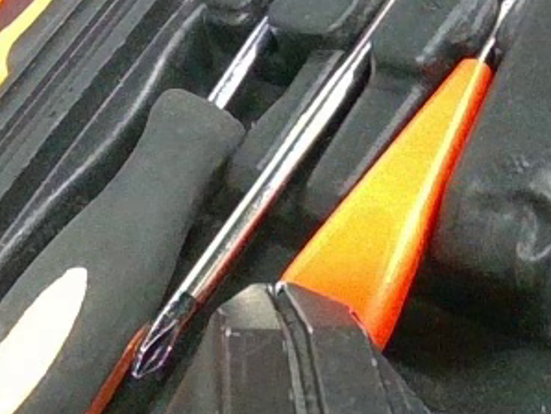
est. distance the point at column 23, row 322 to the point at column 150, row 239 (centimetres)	2.4
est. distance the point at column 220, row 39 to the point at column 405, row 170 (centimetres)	5.6
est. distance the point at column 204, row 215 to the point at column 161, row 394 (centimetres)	3.1
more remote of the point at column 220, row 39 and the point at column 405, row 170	point at column 220, row 39
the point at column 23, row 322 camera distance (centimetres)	11.3
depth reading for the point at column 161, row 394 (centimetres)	11.9
